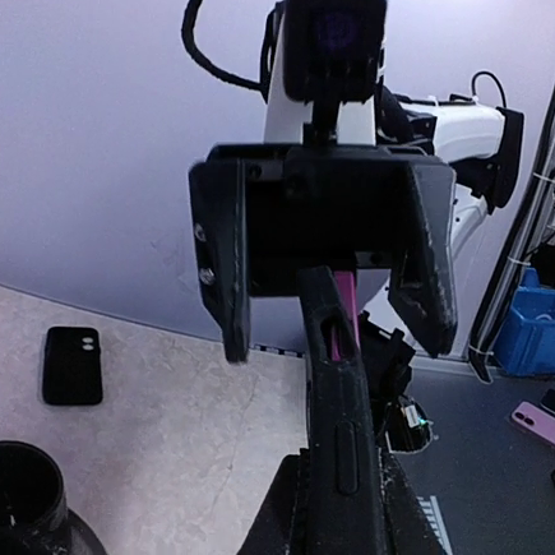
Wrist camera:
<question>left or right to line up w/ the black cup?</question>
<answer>left</answer>
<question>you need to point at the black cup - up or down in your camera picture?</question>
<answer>down</answer>
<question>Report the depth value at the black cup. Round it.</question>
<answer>27 cm</answer>
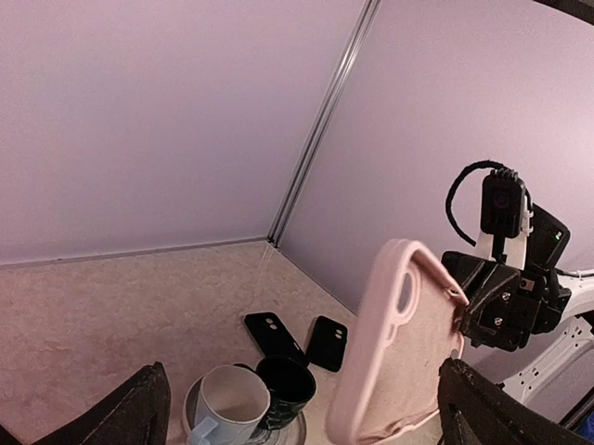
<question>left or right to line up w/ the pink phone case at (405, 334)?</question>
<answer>right</answer>
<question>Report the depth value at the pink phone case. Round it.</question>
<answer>12 cm</answer>
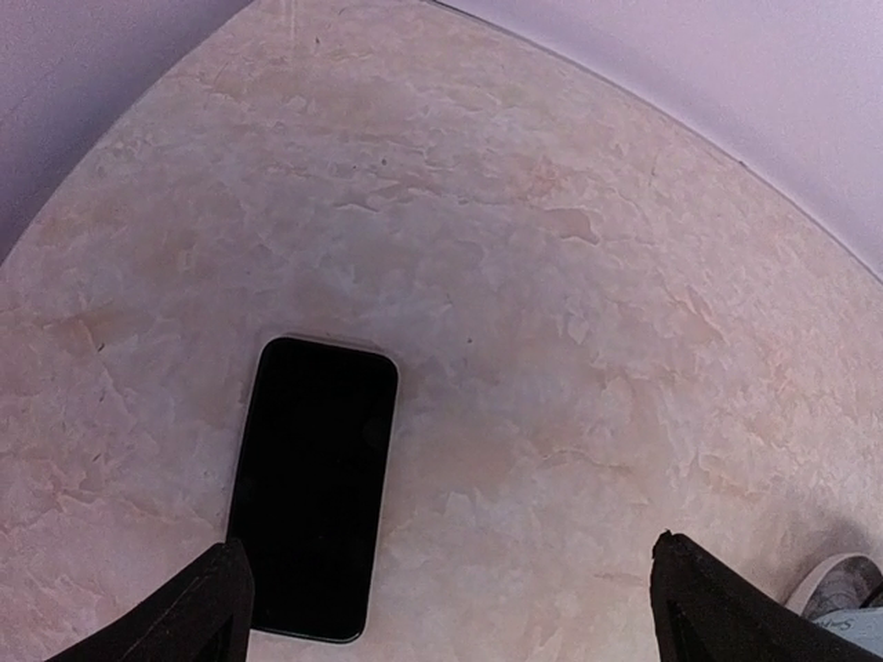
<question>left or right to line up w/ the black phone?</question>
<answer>left</answer>
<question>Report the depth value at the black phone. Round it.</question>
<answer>22 cm</answer>
